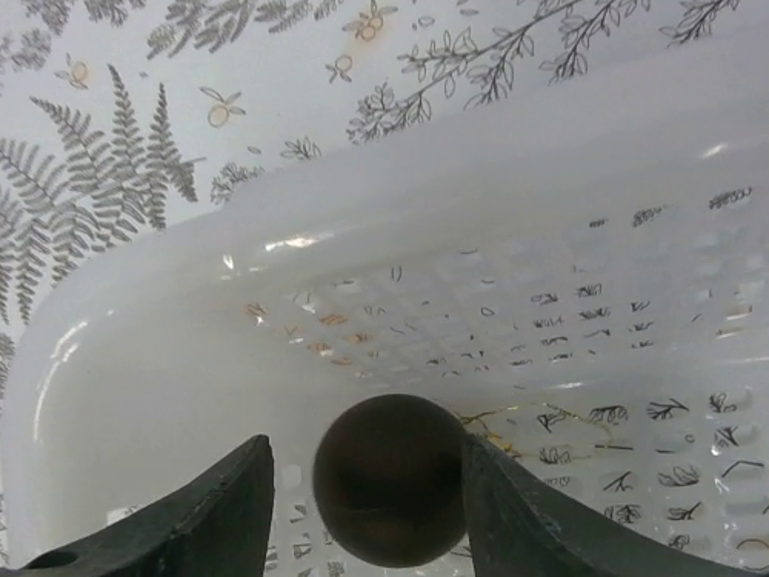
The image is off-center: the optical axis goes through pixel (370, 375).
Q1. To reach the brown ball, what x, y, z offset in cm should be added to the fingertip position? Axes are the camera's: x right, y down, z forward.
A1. [0.6, 0.2, -0.3]

